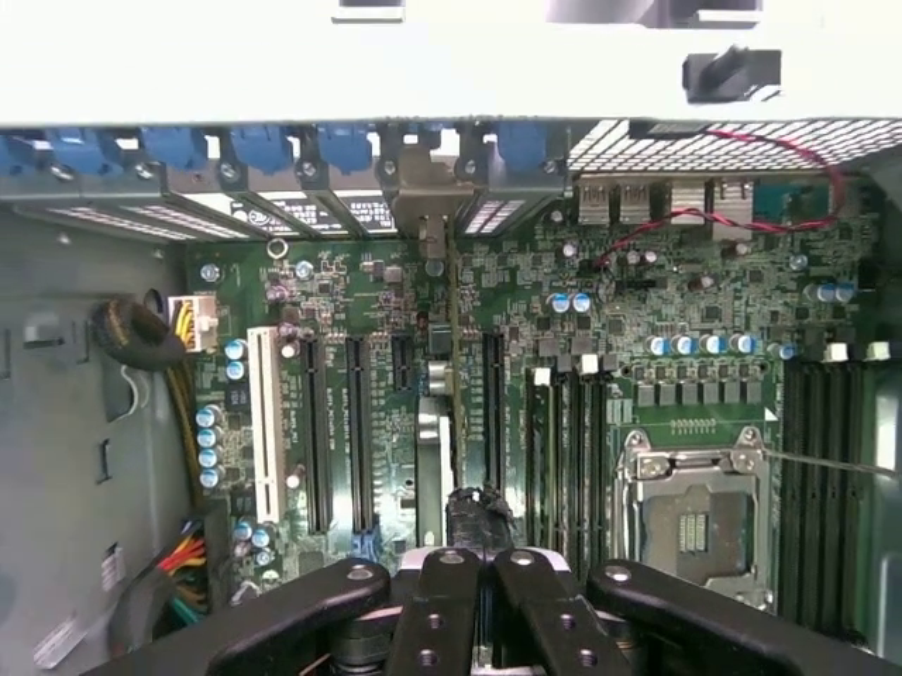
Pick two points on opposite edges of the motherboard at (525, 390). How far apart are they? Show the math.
Actual size ~ 27.5 cm
Endpoints: (196, 380), (784, 399)
Size in the image = sqrt((784 - 196)**2 + (399 - 380)**2) = 588 px
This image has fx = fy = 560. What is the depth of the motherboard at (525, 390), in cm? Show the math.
Distance = focal length * actual size / size in the image = 560 * 27.5 / 588 = 26.2 cm
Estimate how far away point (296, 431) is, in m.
0.253
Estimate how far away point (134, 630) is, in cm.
19.0
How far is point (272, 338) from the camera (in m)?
0.240
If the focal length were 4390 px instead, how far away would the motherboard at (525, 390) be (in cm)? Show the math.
Distance = focal length * actual size / size in the image = 4390 * 27.5 / 588 = 205.3 cm
